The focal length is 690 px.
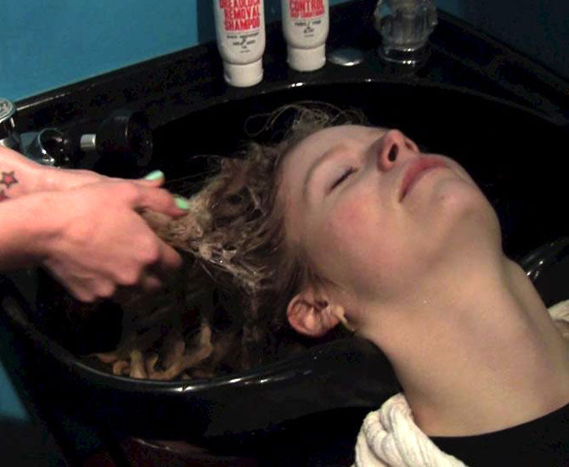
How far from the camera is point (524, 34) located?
4.03 feet

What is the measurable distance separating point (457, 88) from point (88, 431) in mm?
996

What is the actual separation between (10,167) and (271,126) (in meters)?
0.41

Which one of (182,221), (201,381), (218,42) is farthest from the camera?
(218,42)

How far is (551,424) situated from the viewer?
0.73 m

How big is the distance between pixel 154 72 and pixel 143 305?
0.38 m

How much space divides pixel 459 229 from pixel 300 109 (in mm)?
382

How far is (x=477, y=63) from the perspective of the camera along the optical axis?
1.04m

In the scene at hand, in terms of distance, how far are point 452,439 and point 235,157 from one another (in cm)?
52

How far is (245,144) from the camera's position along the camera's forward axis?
104 centimetres

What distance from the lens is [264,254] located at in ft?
2.92

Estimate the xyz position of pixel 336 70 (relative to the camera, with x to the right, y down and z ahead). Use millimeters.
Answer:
(80, -248, 1050)

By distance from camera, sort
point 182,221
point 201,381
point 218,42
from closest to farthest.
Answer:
point 201,381, point 182,221, point 218,42

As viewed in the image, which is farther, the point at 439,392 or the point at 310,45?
the point at 310,45

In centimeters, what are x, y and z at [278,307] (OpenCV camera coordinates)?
(-1, 9, 88)

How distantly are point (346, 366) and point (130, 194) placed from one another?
29 cm

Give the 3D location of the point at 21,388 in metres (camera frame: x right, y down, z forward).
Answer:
(-0.44, 0.26, 1.16)

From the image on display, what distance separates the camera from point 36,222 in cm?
68

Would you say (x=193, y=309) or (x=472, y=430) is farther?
(x=193, y=309)

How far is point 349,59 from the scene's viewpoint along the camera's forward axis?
3.53 feet

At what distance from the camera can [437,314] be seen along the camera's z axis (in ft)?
2.45

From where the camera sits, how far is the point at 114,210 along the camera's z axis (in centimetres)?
72

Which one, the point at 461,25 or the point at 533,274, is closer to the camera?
the point at 533,274
